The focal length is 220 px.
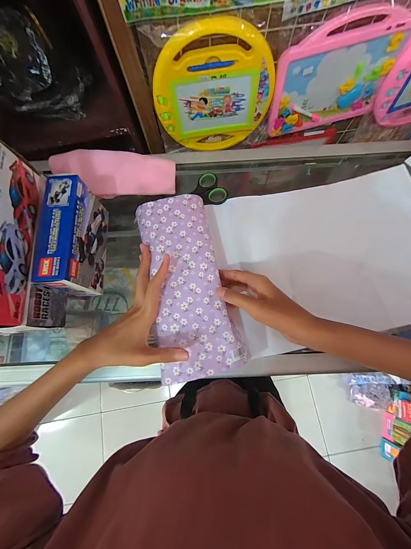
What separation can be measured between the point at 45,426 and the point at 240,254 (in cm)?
153.4

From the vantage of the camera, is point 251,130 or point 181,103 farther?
point 251,130

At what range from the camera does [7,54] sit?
0.513 m

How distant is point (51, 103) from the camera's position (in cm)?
55.7

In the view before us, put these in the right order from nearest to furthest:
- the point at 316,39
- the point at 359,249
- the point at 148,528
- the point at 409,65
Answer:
the point at 148,528 < the point at 359,249 < the point at 316,39 < the point at 409,65

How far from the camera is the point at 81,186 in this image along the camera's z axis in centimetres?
29.8

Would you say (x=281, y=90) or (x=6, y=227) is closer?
(x=6, y=227)

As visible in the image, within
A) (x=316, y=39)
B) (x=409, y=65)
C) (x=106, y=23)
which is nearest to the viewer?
(x=106, y=23)

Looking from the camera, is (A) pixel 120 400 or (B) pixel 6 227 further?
(A) pixel 120 400

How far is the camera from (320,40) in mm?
452

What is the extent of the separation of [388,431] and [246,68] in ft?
5.429

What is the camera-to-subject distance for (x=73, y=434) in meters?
1.277

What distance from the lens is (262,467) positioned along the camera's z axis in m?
0.226

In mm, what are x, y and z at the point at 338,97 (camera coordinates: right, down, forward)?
(354, -468, 580)

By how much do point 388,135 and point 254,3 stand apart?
619 mm

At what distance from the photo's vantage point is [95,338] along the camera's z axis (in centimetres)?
28.0

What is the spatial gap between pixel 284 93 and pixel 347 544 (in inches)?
30.14

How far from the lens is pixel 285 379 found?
4.041 feet

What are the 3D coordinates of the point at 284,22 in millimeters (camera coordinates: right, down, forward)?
(151, -482, 418)

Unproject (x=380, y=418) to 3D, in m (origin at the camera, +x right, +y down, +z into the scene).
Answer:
(0.929, 0.762, 1.156)

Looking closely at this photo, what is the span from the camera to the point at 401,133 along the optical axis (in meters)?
0.731

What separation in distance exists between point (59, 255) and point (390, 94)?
841 mm

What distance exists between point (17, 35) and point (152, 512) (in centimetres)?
91.1
